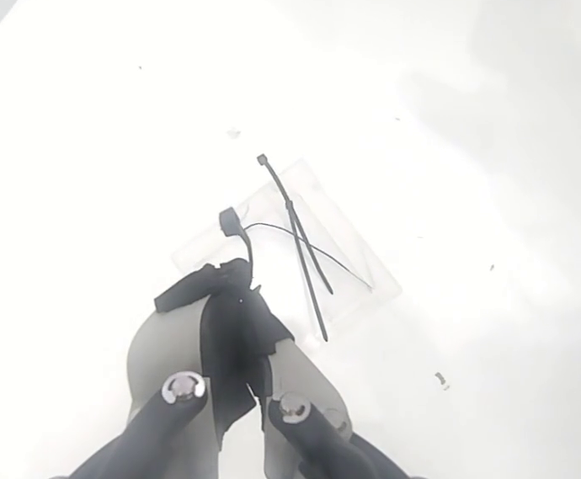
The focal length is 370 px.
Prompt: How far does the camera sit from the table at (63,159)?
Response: 0.261m

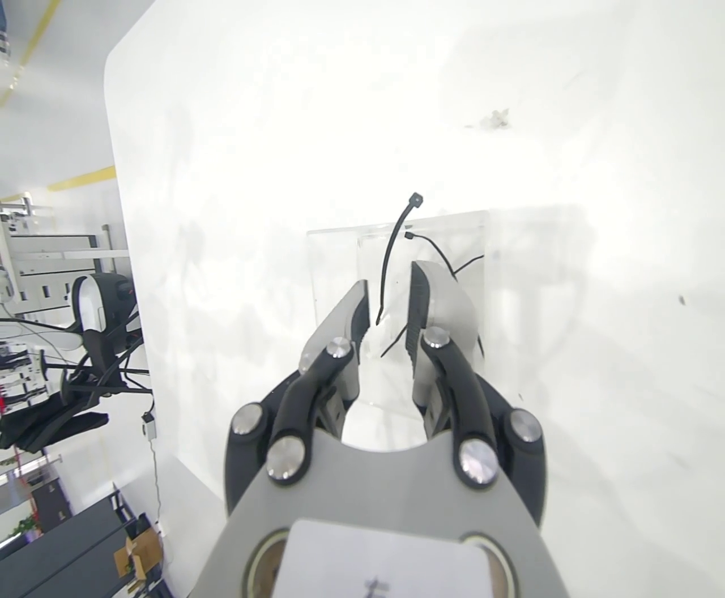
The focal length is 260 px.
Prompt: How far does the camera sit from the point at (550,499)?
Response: 0.131m

